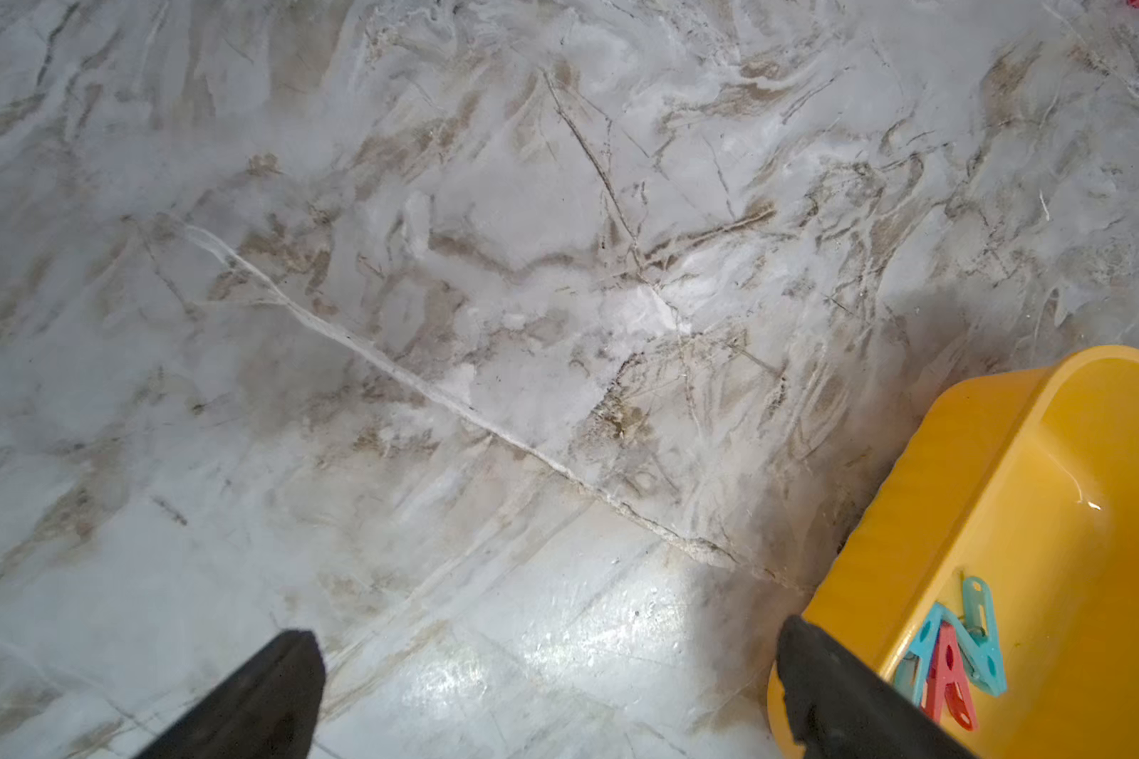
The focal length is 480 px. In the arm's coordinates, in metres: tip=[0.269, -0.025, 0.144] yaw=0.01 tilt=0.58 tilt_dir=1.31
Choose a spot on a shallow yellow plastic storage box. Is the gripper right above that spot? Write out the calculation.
Shallow yellow plastic storage box: at (1064, 485)
Where the gripper would land: (504, 518)
Error right in the picture ≈ 0.323 m
Error up in the picture ≈ 0.007 m
Picture right, in the arm's axes = (cos(yaw), sin(yaw)) = (cos(0.01), sin(0.01)) = (1.000, 0.010)
Picture up, in the arm's axes = (-sin(yaw), cos(yaw)) = (-0.010, 1.000)
Move = error right × picture right + error up × picture up = 0.323 × (1.000, 0.010) + 0.007 × (-0.010, 1.000) = (0.323, 0.010) m
New position = tip + move = (0.269, -0.025) + (0.323, 0.010) = (0.592, -0.015) m
Length of the move = √(0.323² + 0.010²) = 0.323 m
Lined up (within 0.02 m)? 0.323 ≥ 0.02, so no
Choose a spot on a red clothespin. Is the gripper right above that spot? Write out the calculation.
Red clothespin: at (950, 691)
Where the gripper would land: (504, 518)
Error right in the picture ≈ 0.232 m
Error up in the picture ≈ -0.089 m
Picture right, in the arm's axes = (cos(yaw), sin(yaw)) = (cos(0.01), sin(0.01)) = (1.000, 0.010)
Picture up, in the arm's axes = (-sin(yaw), cos(yaw)) = (-0.010, 1.000)
Move = error right × picture right + error up × picture up = 0.232 × (1.000, 0.010) + (-0.089) × (-0.010, 1.000) = (0.233, -0.087) m
New position = tip + move = (0.269, -0.025) + (0.233, -0.087) = (0.502, -0.112) m
Length of the move = √(0.233² + (-0.087)²) = 0.249 m
Lined up (within 0.02 m)? 0.249 ≥ 0.02, so no
